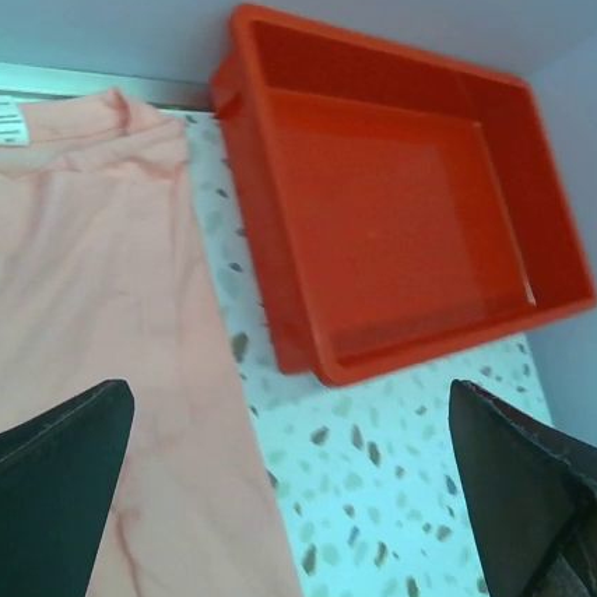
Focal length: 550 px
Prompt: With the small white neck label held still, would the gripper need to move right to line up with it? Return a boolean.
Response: false

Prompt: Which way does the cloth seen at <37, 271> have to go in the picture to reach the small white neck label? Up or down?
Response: up

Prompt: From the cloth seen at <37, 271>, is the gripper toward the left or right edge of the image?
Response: right

